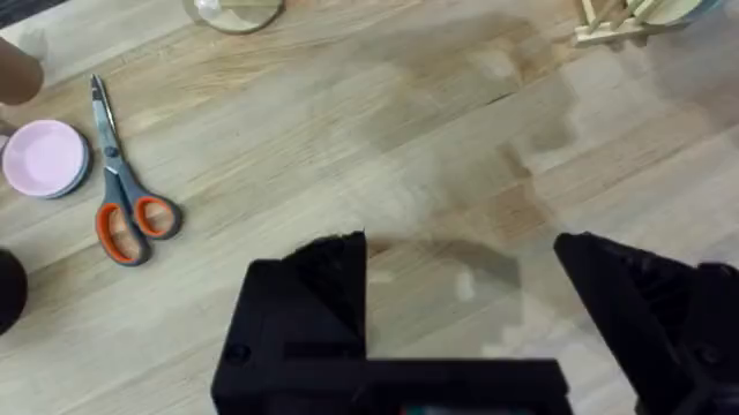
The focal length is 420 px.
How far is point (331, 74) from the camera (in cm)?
45.3
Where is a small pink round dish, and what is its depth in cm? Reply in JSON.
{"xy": [45, 158], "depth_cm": 43.0}
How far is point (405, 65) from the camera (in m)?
0.454
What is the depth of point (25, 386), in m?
0.400
